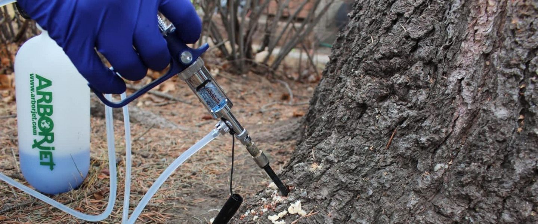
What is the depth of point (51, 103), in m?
1.14
